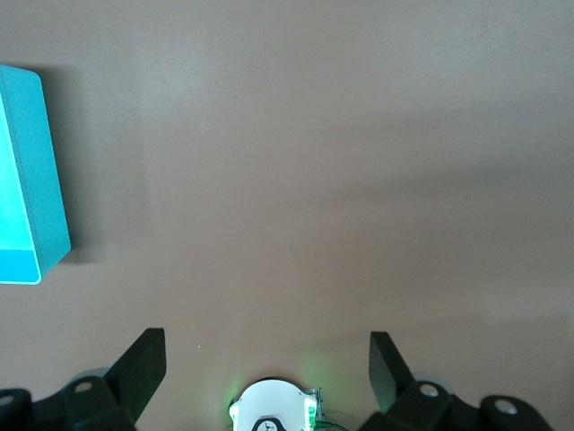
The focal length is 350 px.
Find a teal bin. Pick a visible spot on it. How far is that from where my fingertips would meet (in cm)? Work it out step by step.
Where the fingertips would meet: at (268, 350), depth ≈ 16.4 cm
Teal bin: at (34, 238), depth ≈ 52.0 cm
Forward = object depth - fingertip depth = 52.0 - 16.4 = 35.6 cm
Right of the fingertips ≈ -37.5 cm
Down from the fingertips ≈ -3.4 cm
Straight-line distance = sqrt(forward^2 + right^2 + down^2) = sqrt(35.6^2 + (-37.5)^2 + (-3.4)^2) = 51.8 cm
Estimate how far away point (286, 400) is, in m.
0.70
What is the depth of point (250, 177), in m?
0.59
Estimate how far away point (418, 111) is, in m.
0.56
